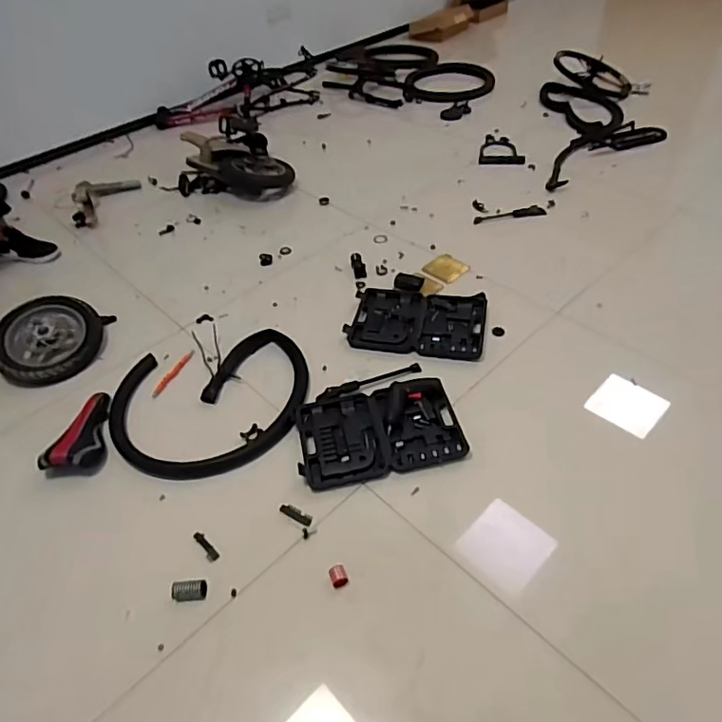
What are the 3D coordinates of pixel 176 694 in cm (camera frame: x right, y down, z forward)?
(-32.1, 58.1, 93.6)

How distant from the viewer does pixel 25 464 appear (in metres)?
1.289

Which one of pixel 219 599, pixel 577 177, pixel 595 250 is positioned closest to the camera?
pixel 219 599

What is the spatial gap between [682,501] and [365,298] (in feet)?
3.135

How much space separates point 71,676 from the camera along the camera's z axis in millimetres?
975

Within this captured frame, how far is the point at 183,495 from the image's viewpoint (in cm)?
121.5

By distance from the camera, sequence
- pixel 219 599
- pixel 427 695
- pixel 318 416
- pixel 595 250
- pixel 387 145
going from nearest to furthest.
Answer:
pixel 427 695, pixel 219 599, pixel 318 416, pixel 595 250, pixel 387 145

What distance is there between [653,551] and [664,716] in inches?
10.88

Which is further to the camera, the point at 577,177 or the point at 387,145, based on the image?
the point at 387,145

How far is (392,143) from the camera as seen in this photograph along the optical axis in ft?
7.677

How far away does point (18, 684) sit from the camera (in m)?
0.980

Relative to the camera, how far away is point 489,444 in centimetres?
123.7

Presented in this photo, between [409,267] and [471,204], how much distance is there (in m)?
0.435

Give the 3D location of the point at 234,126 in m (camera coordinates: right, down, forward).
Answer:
(-0.490, -0.905, 2.079)

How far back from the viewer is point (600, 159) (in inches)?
83.81

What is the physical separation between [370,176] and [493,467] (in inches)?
55.08

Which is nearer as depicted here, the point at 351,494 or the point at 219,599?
the point at 219,599

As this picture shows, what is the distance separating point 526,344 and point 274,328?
71.4cm

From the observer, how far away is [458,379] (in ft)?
4.544

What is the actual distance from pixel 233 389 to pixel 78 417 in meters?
0.378

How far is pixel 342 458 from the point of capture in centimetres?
123.7

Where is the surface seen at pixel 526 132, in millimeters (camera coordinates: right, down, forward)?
(706, -973, 2292)
